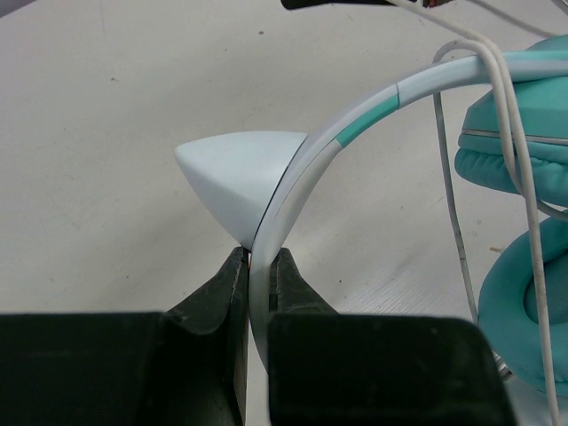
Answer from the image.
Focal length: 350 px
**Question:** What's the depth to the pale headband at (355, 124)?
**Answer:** 11.3 cm.

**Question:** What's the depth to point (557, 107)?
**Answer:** 10.6 cm.

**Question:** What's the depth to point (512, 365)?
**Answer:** 15.5 cm.

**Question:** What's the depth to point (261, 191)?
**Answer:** 12.4 cm.

